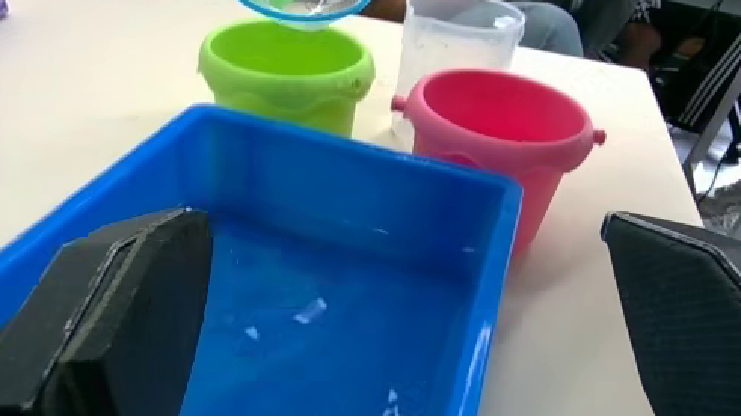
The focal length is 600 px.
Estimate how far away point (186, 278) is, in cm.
8.3
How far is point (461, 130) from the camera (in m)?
0.313
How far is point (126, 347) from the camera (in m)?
0.062
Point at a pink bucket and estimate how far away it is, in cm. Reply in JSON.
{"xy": [492, 121], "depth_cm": 39.1}
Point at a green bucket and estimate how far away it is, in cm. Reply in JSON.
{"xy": [248, 53], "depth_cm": 38.0}
